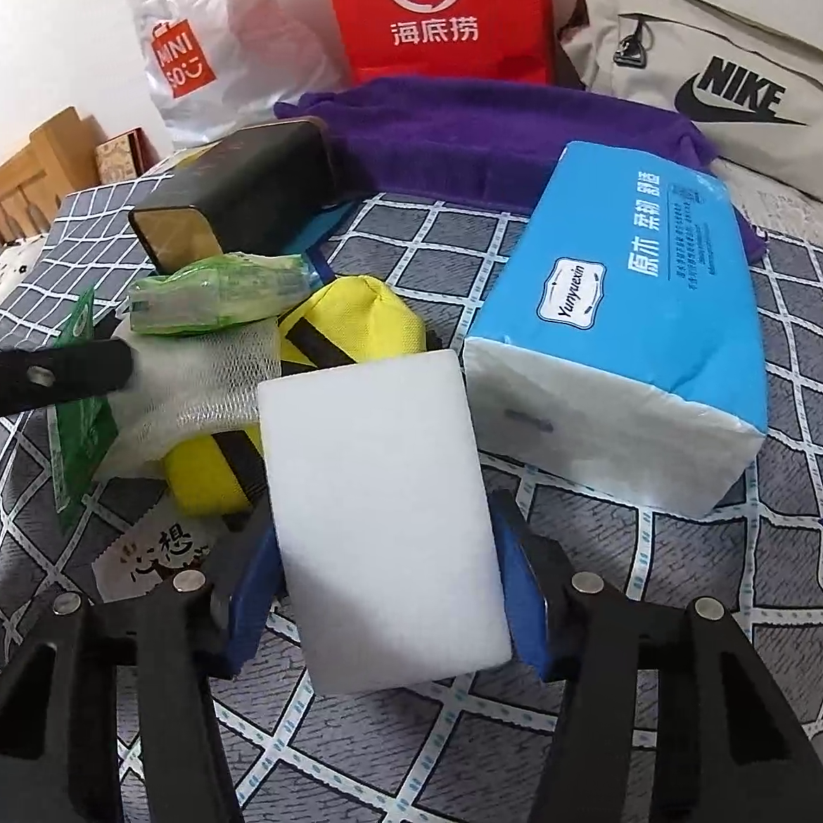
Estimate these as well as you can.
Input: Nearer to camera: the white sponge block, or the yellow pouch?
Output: white sponge block
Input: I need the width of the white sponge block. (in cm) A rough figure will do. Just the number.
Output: 5
